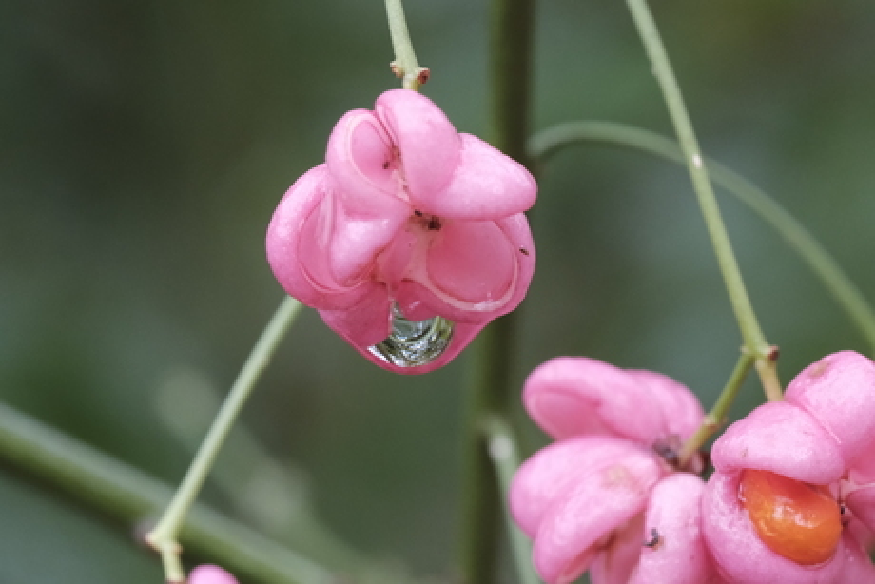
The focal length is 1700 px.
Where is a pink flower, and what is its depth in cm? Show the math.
Location: (406, 233)
Endpoints: (383, 94), (428, 369)
Size in pixels = sqrt((428 - 383)^2 + (369 - 94)^2) = 279 px
True size: about 1.2 cm
Depth = focal length * true size / size in pixels = 1700 * 1.2 / 279 = 7.3 cm
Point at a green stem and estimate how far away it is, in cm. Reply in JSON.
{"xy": [718, 409], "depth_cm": 8.3}
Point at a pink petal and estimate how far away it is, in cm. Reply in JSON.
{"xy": [592, 402], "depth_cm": 9.0}
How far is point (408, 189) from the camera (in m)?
0.074
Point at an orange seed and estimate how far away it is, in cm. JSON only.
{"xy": [792, 516], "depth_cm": 7.7}
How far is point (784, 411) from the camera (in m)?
0.078
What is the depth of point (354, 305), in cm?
7.6
